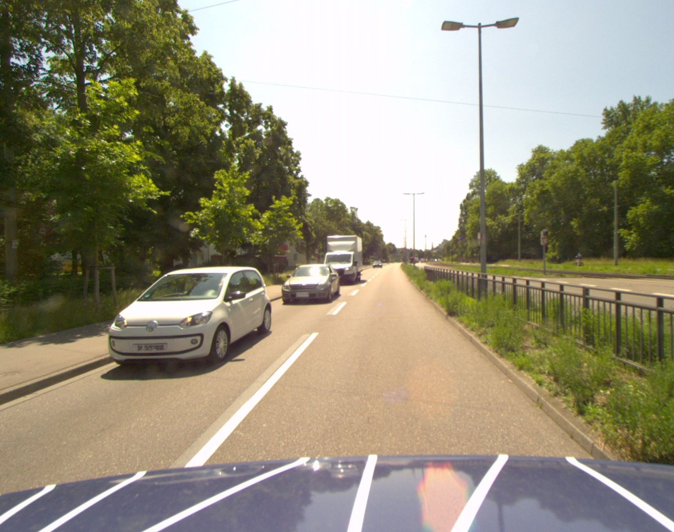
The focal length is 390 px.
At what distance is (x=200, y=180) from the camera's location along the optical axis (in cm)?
2502

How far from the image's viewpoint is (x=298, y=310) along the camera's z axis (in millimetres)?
13182

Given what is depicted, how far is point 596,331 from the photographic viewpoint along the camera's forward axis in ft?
16.4

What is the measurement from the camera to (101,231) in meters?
11.3

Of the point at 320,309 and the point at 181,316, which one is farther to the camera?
the point at 320,309

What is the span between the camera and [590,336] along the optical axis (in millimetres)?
4943

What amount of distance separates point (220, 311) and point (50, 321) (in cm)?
520

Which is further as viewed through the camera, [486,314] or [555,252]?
[555,252]

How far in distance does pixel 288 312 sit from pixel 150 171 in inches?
502

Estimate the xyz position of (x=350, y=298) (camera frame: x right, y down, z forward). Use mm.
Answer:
(648, 1383, 16375)

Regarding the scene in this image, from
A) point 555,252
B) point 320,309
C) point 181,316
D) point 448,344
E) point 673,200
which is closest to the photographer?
point 181,316

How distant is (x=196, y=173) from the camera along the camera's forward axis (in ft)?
77.7

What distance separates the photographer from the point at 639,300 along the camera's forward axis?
1326 cm

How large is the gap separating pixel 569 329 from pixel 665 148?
62246 mm

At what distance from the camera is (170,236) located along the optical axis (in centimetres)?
2530

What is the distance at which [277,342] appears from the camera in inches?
323

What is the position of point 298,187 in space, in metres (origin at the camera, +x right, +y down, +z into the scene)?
(-3.66, -7.86, 39.19)

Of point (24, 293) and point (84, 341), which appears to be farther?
point (24, 293)

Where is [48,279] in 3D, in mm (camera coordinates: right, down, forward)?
(-10235, 493, 14962)

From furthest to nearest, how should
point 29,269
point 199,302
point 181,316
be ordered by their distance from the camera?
point 29,269, point 199,302, point 181,316

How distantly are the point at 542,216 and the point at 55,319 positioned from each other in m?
68.0

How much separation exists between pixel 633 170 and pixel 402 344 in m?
60.9

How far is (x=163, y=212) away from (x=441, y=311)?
75.0 feet
